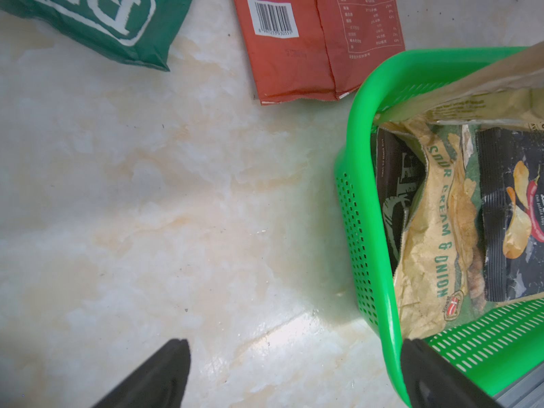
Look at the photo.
does the spot at (243, 50) sit closer to the lens than the spot at (83, 315) does Answer: Nope
depth check: the spot at (308, 63) beyond the spot at (184, 270)? Answer: Yep
distance camera the spot at (46, 24) Answer: 18.3 cm
Distance to the spot at (506, 208) exceeds distance to the spot at (457, 95) by how much? Answer: 4.9 cm
Q: distance between the spot at (184, 270) and the spot at (457, 95)? Answer: 24.3 cm
Compute the norm of the vector from the spot at (243, 50) to the spot at (83, 315). Answer: 24.9 cm
